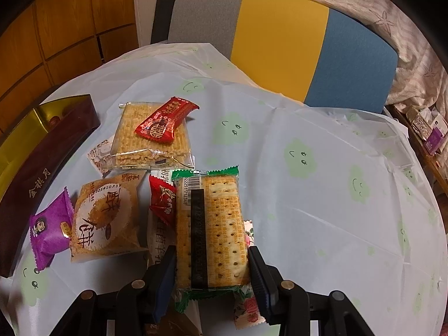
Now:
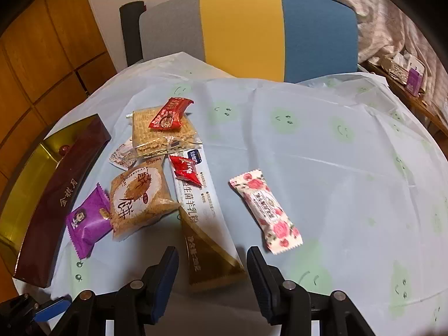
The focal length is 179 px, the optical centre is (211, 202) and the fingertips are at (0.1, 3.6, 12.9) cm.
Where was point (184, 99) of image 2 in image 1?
[189, 102]
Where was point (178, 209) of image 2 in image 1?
[145, 253]
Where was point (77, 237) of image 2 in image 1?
[36, 246]
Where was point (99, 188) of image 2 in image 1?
[65, 194]
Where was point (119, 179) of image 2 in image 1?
[89, 189]
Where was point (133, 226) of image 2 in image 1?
[93, 256]
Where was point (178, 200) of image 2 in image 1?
[147, 241]
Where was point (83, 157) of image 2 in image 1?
[66, 141]
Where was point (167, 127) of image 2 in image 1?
[156, 137]
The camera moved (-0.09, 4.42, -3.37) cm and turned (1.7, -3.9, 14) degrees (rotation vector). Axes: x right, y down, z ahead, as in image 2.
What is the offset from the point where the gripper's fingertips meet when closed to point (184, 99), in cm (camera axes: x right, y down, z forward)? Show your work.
Match in image 1: (189, 102)
Lens distortion: too large to triangulate
Depth ≈ 21.0 cm
Right of the camera ≈ -3.6 cm
Down from the camera ≈ -13.9 cm
Offset = (right, down, depth) − fingertips = (-3.6, -13.9, 21.0) − (0.1, 3.6, 12.9) = (-3.7, -17.5, 8.1) cm
If I closed now, would that point be between the fingertips? no
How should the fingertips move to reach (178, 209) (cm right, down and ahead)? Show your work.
Match in image 1: (145, 253)
Lens distortion: small
Corrected for the turn = (145, 253) rotated by (-1.7, 3.9, -14) degrees = (172, 271)
Shift in y = 271 − 209 = 62 px
Pixels from centre = 271 − 202 = 69 px
Depth = (focal length × move down − pixels from centre × move ahead) / shift = (179 × 4.42 − 69 × (-3.37)) / 62 = (791.18 − (-232.53)) / 62 = 1023.71 / 62 = 16.5 cm
Right of the camera = (x − centre x) × depth / focal length = (178 − 211) × 16.5 / 179 = -3.0 cm
Down from the camera = (y − centre y) × depth / focal length = (209 − 202) × 16.5 / 179 = 0.6 cm
Offset = (right, down, depth) − fingertips = (-3.0, 0.6, 16.5) − (0.1, 3.6, 12.9) = (-3.1, -3.0, 3.6) cm
If I closed now, would that point be between the fingertips? no
